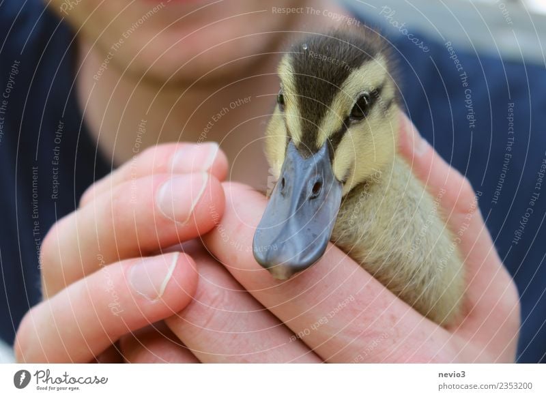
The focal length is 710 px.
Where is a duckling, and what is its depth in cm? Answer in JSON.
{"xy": [353, 177], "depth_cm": 15.4}
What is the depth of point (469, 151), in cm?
18.9
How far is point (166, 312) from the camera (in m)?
0.152
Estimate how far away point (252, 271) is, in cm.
14.8
